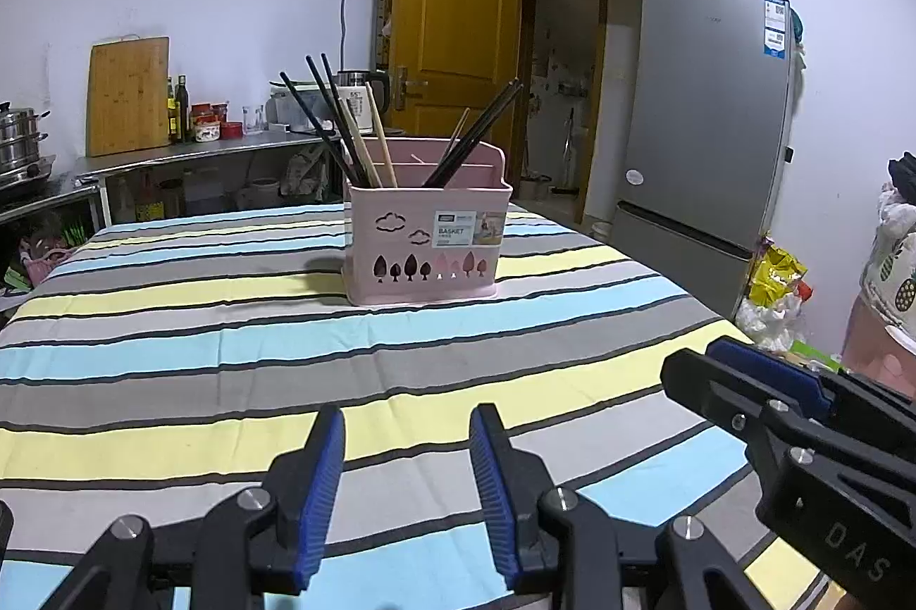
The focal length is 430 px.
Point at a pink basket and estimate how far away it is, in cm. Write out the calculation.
Location: (416, 244)
Endpoints: (350, 220), (504, 225)
Apparent size = sqrt((504 - 350)^2 + (225 - 220)^2) = 154 px
Actual size ≈ 13.9 cm
Depth = focal length * actual size / apparent size = 430 * 13.9 / 154 = 38.8 cm
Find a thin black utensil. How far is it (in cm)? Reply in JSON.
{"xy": [490, 114], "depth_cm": 32.4}
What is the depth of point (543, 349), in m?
0.336
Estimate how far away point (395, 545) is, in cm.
18.5
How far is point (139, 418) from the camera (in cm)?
23.8
